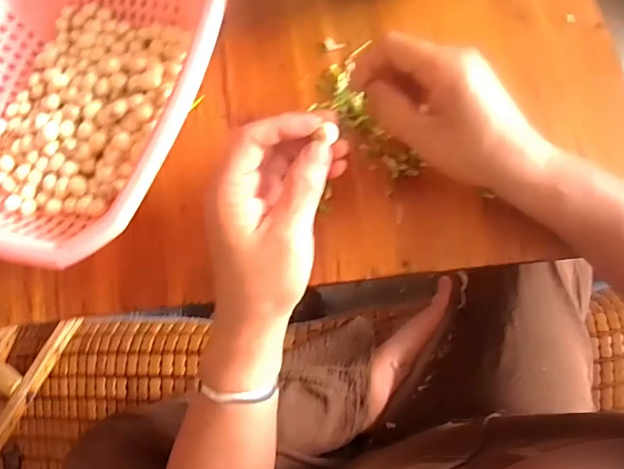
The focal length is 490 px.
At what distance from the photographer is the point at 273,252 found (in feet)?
0.91

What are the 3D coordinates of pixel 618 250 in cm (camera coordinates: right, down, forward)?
(20.3, 0.3, 27.5)

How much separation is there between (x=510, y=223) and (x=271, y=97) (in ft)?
0.67

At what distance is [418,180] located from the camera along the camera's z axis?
0.35m

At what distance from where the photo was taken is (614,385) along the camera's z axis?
0.51 m

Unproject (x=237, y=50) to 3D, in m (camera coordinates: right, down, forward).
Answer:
(-0.058, -0.156, 0.385)

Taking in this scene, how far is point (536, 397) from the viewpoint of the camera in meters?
0.45

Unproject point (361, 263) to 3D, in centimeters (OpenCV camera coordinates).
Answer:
(3.5, 2.0, 33.9)

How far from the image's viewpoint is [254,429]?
35.0cm

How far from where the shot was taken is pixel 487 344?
500 mm

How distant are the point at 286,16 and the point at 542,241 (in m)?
0.27

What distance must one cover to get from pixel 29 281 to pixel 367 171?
304 millimetres

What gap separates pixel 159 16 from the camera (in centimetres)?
38.0

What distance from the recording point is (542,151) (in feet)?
0.91

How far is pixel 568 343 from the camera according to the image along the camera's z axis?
1.543 feet
